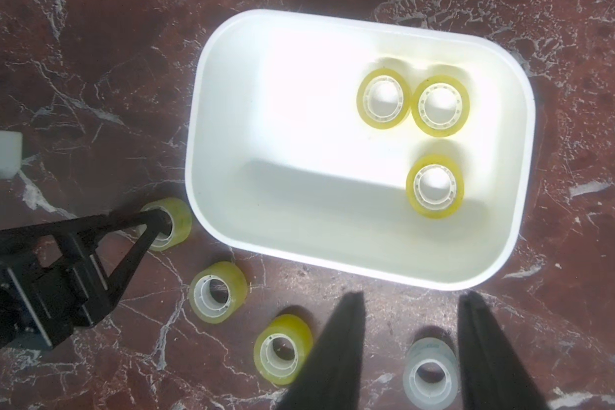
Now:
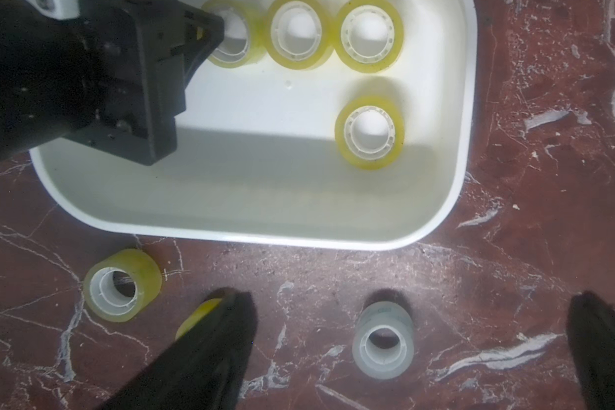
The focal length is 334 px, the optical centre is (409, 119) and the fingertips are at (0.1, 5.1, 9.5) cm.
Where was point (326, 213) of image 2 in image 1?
[395, 252]
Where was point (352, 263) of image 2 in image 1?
[407, 298]
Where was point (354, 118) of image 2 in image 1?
[422, 173]
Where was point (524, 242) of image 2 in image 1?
[564, 300]
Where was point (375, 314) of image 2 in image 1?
[424, 348]
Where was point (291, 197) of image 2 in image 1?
[363, 233]
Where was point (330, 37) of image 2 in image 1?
[409, 105]
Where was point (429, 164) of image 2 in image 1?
[484, 220]
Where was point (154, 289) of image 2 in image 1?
[241, 299]
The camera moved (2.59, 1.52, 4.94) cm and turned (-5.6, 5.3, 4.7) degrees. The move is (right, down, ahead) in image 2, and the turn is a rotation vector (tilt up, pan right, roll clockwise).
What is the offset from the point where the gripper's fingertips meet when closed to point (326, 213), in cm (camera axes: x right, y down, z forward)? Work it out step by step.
In image 1: (395, 252)
Lens distortion: small
With the camera's turn undone = (395, 252) rotated by (5.6, -5.3, -4.7) degrees = (374, 218)
Parallax in x = 374 - 326 = 48 px
Pixels from centre = 374 - 409 = -35 px
Depth = (focal length * move right - pixels from centre * move ahead) / parallax = (334 * 2.59 - (-35) * 4.94) / 48 = (865.06 - (-172.9)) / 48 = 1037.96 / 48 = 21.6 cm
Right of the camera: about -5.4 cm
Down from the camera: about 5.7 cm
Offset = (right, down, depth) - fingertips = (-5.4, 5.7, 21.6) - (0.1, 5.1, 9.5) = (-5.5, 0.6, 12.1) cm
Between the fingers? no
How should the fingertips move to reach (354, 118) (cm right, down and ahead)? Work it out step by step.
In image 1: (422, 173)
Lens distortion: small
With the camera's turn undone = (422, 173) rotated by (5.6, -5.3, -4.7) degrees = (394, 140)
Parallax in x = 394 - 354 = 40 px
Pixels from centre = 394 - 409 = -15 px
Depth = (focal length * move right - pixels from centre * move ahead) / parallax = (334 * 2.59 - (-15) * 4.94) / 40 = (865.06 - (-74.1)) / 40 = 939.16 / 40 = 23.5 cm
Right of the camera = (x - centre x) * depth / focal length = (354 - 409) * 23.5 / 334 = -3.9 cm
Down from the camera = (y - centre y) * depth / focal length = (118 - 119) * 23.5 / 334 = -0.1 cm
Offset = (right, down, depth) - fingertips = (-3.9, -0.1, 23.5) - (0.1, 5.1, 9.5) = (-4.0, -5.2, 14.0) cm
Between the fingers? no
